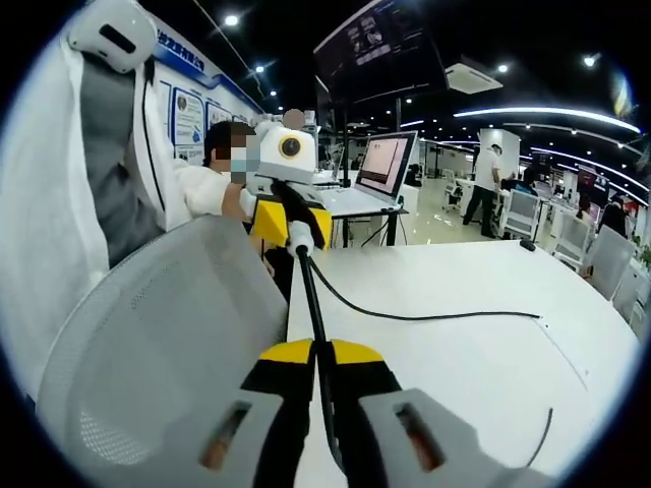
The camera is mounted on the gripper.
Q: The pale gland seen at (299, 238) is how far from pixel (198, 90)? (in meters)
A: about 2.814 m
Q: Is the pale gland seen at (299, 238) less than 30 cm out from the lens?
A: yep
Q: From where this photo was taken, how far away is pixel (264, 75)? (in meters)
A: about 2.980 m
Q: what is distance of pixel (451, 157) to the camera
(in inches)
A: about 178.9 in
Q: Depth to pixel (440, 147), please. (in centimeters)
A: about 460.7 cm
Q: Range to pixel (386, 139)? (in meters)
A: about 0.697 m
